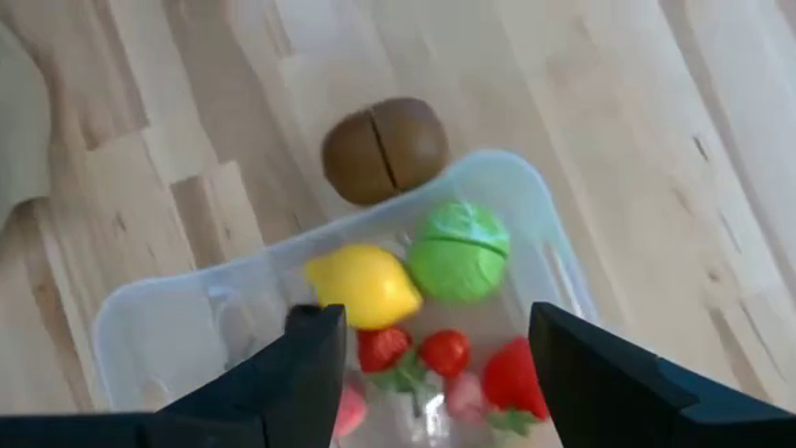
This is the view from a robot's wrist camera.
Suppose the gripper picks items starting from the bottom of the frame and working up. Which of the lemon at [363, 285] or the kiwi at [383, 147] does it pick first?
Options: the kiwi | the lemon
the lemon
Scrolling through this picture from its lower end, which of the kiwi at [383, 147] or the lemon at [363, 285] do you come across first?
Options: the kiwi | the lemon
the lemon
